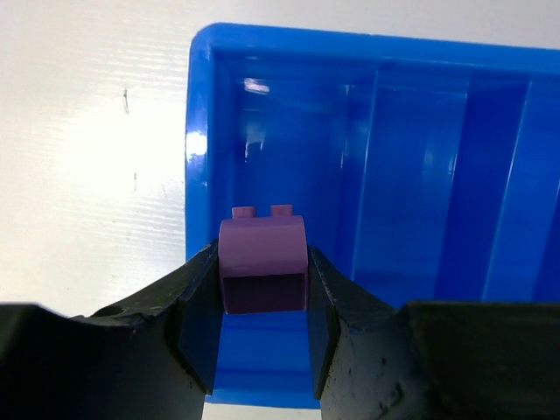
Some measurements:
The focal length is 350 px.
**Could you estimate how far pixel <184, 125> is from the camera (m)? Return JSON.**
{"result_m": 0.241}

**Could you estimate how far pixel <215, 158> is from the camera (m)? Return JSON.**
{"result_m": 0.180}

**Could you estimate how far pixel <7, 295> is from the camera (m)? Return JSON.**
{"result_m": 0.268}

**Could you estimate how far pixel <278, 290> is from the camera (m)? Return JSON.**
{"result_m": 0.129}

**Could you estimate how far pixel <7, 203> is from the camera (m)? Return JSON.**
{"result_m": 0.251}

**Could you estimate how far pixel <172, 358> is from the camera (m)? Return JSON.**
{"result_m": 0.075}

